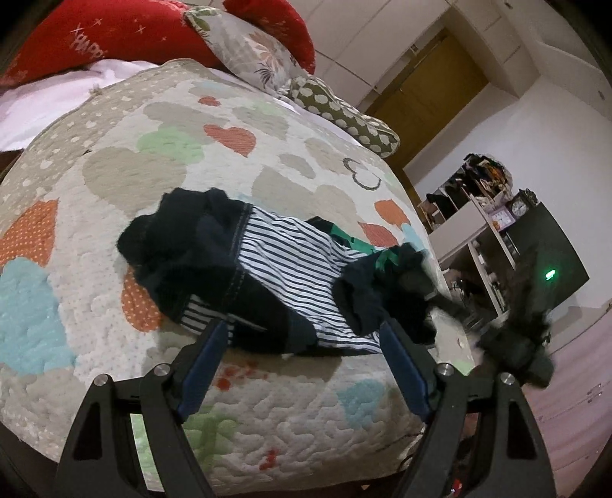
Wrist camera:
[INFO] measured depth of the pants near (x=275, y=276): 20 centimeters
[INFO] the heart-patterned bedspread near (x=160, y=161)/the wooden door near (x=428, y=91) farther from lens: The wooden door
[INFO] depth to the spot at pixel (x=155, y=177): 21 centimeters
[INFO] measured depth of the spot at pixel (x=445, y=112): 222 centimeters
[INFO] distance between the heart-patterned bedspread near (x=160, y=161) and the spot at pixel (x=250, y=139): 17 centimeters
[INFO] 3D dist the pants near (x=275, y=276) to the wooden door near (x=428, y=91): 316 centimeters
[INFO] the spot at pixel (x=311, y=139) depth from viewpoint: 49 centimeters
